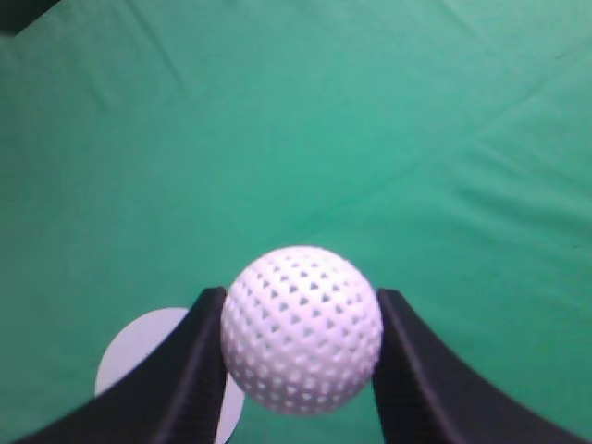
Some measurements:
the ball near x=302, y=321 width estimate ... 3.6 centimeters
